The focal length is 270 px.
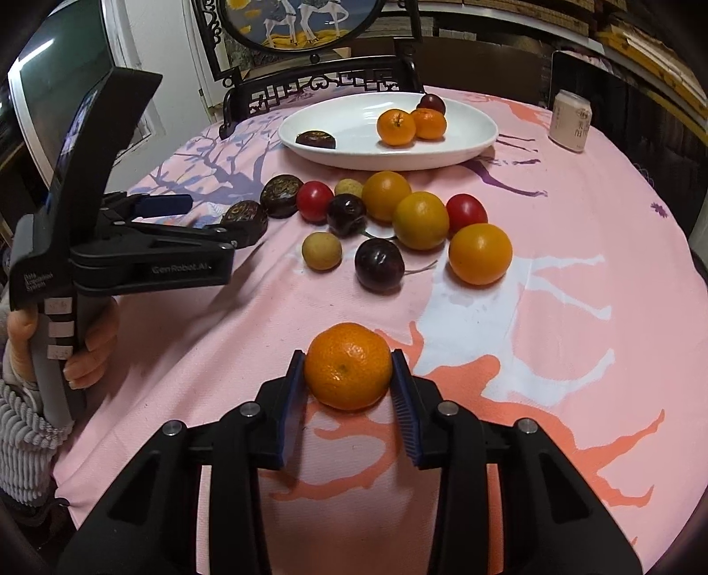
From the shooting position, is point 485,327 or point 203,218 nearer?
point 485,327

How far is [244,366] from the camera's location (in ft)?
0.449

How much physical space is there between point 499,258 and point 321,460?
0.136 meters

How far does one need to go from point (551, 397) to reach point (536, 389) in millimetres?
11

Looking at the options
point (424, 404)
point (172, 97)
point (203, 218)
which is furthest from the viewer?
point (172, 97)

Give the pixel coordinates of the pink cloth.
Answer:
(553, 247)

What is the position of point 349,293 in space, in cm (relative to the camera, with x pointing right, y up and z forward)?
(-0.1, -0.3, 16.0)

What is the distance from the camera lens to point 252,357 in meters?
0.140

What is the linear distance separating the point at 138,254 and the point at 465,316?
0.163m

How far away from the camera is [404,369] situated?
4.11 inches

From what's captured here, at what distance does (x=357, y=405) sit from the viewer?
10.6 cm

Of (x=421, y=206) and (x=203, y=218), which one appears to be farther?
(x=203, y=218)

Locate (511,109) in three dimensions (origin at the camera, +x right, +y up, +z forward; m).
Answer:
(0.314, 0.349, 0.376)

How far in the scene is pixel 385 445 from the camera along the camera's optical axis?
10.3 centimetres

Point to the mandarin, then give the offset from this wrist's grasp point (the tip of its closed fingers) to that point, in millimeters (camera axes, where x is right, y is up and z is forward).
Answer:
(348, 365), offset (-2, 6, -24)

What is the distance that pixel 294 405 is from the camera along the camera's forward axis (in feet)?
0.305

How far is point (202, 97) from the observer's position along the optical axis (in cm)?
100.9

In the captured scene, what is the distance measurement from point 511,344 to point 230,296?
17.3cm

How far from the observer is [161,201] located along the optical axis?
180 mm
